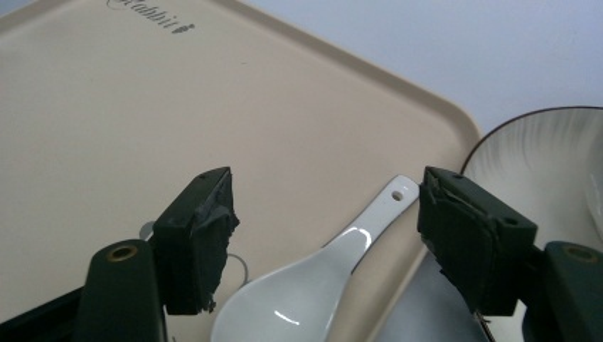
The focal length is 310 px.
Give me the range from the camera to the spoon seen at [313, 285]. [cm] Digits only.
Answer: 14.5
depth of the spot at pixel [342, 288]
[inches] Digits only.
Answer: 5.7
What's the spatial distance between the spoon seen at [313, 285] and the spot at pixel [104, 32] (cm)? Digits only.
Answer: 27.8
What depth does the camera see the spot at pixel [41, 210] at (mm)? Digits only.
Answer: 182
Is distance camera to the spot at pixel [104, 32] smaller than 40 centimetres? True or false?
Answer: True.
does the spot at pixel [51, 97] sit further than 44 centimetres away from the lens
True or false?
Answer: False.
